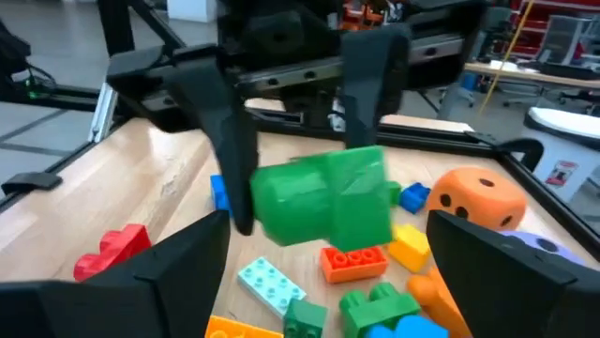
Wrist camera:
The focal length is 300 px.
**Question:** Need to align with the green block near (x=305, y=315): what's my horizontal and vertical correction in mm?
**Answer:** Left: 8 millimetres, down: 138 millimetres.

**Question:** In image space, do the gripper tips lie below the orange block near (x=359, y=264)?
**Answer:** No.

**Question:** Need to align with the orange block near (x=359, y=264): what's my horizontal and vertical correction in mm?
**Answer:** Right: 50 millimetres, down: 146 millimetres.

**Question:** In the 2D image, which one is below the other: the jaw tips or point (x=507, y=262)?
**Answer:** Point (x=507, y=262).

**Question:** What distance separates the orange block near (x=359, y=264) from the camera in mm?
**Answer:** 314 millimetres.

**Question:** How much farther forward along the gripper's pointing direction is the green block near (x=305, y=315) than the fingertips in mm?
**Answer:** 90 millimetres.

